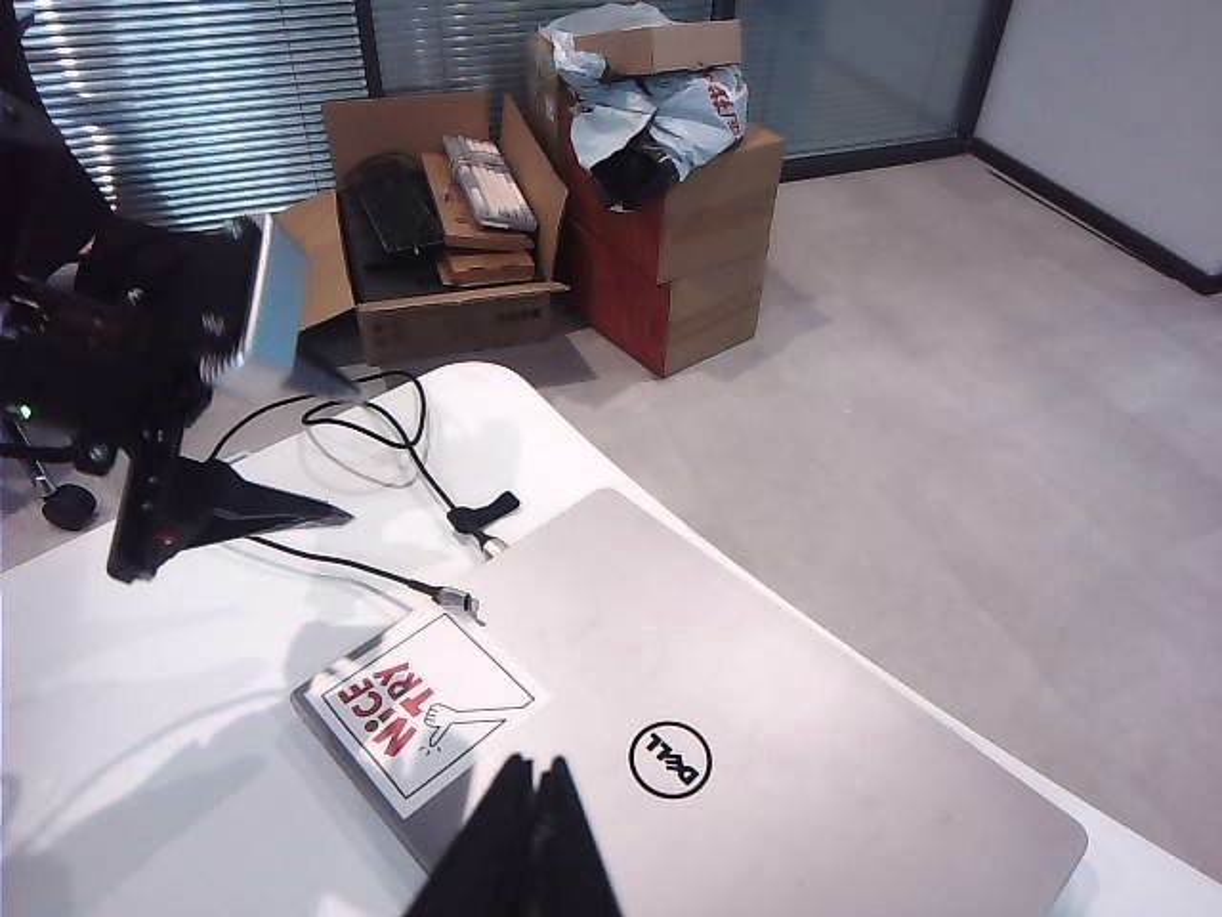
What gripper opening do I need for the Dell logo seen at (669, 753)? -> Approx. 1.6 inches
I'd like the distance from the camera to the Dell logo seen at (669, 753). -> Approx. 16.7 inches
